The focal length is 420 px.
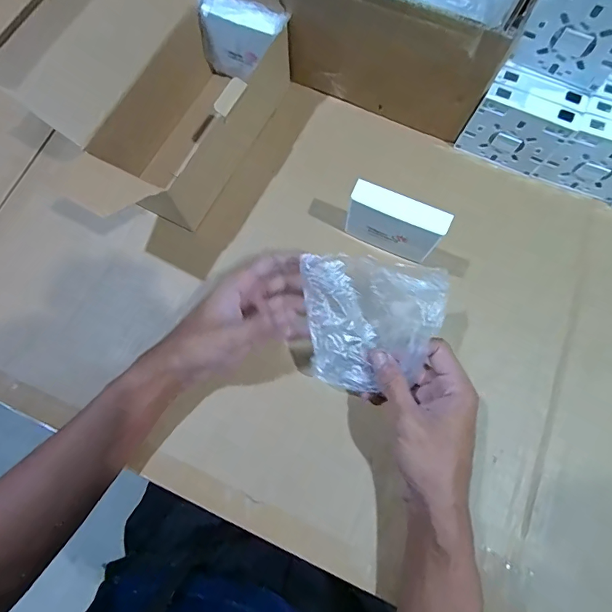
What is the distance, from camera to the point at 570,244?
1.430 ft

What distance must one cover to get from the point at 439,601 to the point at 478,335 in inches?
8.52

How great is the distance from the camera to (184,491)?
0.400 meters

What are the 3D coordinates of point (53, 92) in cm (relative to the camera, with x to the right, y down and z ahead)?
(-20.8, -17.7, 32.2)

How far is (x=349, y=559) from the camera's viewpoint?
1.271ft

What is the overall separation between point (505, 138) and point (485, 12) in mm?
119

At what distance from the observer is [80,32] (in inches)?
12.97

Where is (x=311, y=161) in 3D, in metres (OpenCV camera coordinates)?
(0.006, -0.161, 0.446)

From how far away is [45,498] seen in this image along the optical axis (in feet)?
1.109

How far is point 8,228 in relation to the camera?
432 millimetres

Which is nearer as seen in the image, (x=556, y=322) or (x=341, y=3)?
(x=341, y=3)

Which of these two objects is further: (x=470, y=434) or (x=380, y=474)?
(x=380, y=474)

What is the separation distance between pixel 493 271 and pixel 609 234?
136mm

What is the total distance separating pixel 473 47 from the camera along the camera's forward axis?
1.078 ft

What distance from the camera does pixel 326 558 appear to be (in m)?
0.392

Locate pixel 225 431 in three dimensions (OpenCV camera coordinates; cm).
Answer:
(-7.7, 11.5, 40.7)

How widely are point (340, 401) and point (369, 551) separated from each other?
123mm

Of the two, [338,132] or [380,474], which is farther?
[338,132]

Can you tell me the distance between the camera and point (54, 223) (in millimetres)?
419

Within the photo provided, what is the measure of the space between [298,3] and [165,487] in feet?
1.510

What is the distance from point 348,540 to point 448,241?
0.298m
